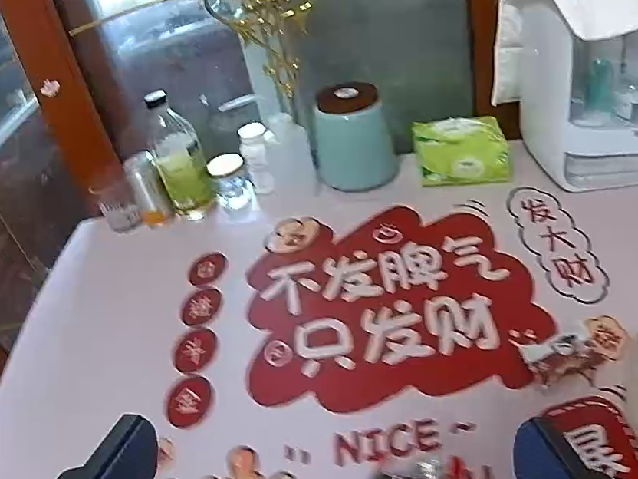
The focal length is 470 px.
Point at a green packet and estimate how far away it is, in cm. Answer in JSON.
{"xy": [458, 151], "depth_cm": 59.1}
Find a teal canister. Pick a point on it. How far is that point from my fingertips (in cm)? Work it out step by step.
Where the fingertips would meet: pixel (328, 415), depth: about 13.1 cm
Teal canister: pixel (356, 154), depth: about 61.2 cm
Forward = object depth - fingertip depth = 61.2 - 13.1 = 48.1 cm
Right of the fingertips: about 3.6 cm
Down from the fingertips: about -21.9 cm
Distance = sqrt(forward^2 + right^2 + down^2) = sqrt(48.1^2 + 3.6^2 + (-21.9)^2) = 53.0 cm
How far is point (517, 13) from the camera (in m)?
0.51
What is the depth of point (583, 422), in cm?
36.1
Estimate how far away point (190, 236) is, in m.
0.65
